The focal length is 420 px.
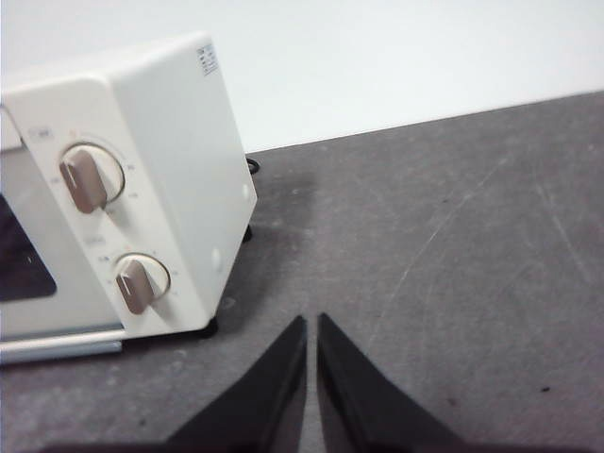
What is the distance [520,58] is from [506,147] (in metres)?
0.183

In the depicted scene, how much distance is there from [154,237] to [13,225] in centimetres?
9.1

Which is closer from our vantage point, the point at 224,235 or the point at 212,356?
the point at 212,356

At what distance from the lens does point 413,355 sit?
0.923 feet

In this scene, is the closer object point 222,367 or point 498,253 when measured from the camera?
point 222,367

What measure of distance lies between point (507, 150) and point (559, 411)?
1.226ft

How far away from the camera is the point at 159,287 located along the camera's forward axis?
11.17 inches

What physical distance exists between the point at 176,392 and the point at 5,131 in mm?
193

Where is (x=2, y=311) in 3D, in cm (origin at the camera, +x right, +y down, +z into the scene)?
(-22.3, 6.3, 30.9)

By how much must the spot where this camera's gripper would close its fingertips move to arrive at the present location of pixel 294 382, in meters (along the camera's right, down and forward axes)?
(-0.004, 0.004, -0.032)

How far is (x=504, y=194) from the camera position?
43.7 cm

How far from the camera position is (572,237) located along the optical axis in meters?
0.355

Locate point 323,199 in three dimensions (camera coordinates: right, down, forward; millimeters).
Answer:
(17, -31, 517)

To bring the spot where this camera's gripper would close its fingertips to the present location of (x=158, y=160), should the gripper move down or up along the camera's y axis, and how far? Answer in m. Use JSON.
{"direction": "up", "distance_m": 0.068}

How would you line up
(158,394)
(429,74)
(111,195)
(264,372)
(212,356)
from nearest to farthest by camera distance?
(264,372), (111,195), (158,394), (212,356), (429,74)

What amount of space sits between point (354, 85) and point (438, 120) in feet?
0.484

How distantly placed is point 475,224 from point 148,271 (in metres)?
0.291

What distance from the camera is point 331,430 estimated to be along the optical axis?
0.095 metres

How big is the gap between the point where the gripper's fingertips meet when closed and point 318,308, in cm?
22.1

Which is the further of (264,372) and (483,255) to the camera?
(483,255)

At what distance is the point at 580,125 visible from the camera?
54.7cm

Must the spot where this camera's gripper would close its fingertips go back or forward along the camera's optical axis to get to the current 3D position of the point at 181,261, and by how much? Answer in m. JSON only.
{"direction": "forward", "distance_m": 0.154}

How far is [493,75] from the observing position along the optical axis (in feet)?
2.108

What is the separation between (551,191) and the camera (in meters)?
0.424

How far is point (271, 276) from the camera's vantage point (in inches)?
15.46

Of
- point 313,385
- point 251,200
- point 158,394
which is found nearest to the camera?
point 313,385

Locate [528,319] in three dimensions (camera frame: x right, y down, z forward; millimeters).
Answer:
(147, 63, 288)
